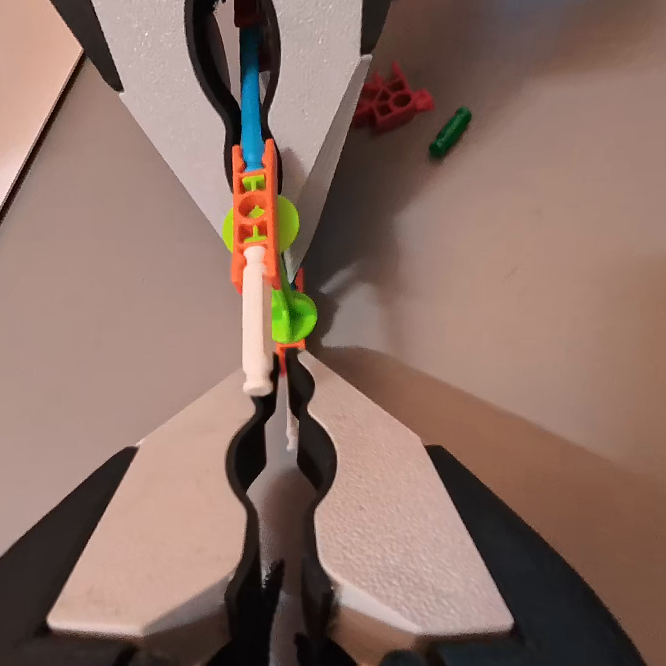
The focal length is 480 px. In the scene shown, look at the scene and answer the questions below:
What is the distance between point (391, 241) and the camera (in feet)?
0.58

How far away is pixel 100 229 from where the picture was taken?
0.20 m

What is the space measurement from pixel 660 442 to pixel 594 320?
3.9 centimetres

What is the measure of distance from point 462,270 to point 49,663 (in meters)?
0.15

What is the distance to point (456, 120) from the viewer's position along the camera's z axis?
18.4 centimetres

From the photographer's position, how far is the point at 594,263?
6.39 inches

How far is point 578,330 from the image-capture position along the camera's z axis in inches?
6.06

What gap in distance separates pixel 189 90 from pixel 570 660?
0.435 ft

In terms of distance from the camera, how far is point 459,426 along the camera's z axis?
147 mm

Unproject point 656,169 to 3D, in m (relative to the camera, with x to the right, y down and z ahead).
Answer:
(0.100, -0.049, 0.172)

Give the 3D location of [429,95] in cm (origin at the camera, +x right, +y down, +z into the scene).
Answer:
(3.3, -8.4, 19.6)

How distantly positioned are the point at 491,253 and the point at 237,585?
0.452ft

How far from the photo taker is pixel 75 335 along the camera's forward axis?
183 millimetres

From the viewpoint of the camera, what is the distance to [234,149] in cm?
12.4

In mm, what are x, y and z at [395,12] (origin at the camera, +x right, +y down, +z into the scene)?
(23, -126, 220)

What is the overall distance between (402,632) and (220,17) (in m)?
0.26

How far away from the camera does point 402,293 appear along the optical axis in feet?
0.55
